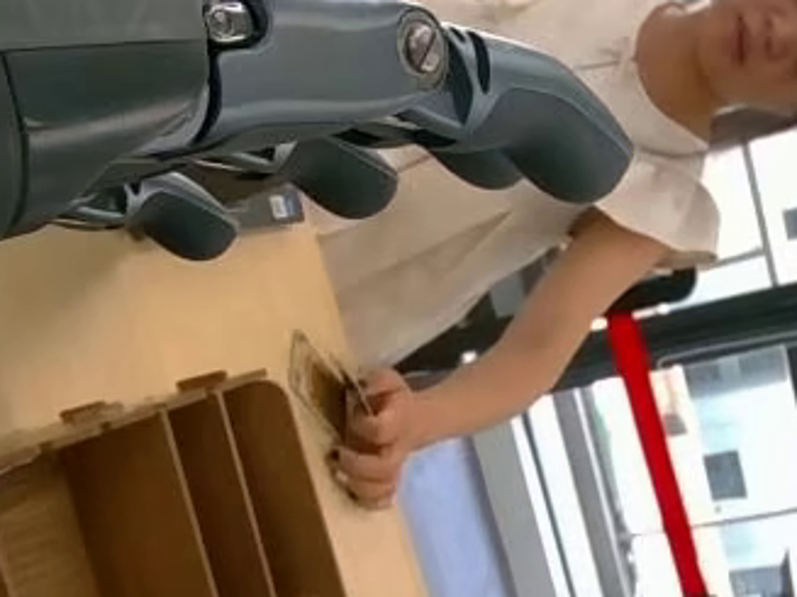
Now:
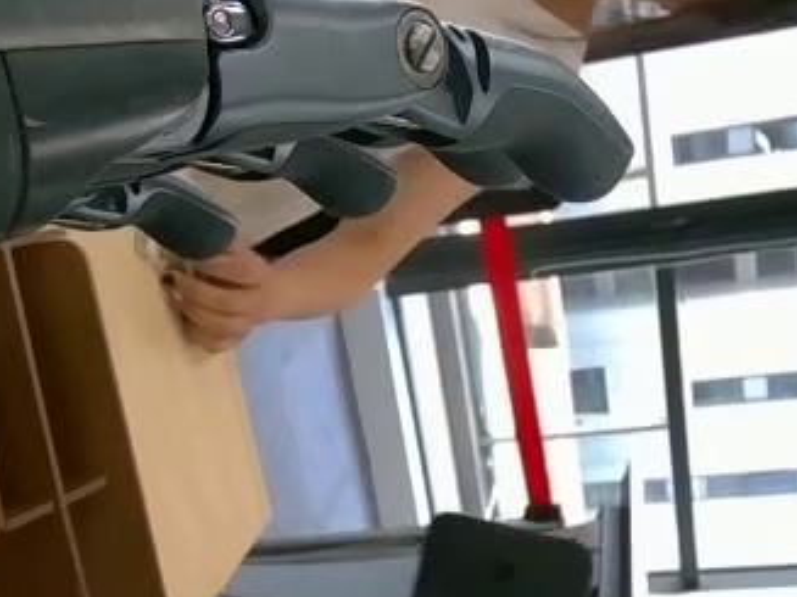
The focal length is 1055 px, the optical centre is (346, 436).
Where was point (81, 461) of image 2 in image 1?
[292, 584]
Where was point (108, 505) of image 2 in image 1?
out of view
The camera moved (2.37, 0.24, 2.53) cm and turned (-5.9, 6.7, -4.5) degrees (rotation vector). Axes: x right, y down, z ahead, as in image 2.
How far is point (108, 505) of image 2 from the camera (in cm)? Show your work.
Same point in image 1: out of view, so can't triangulate
Estimated depth ≈ 36.4 cm
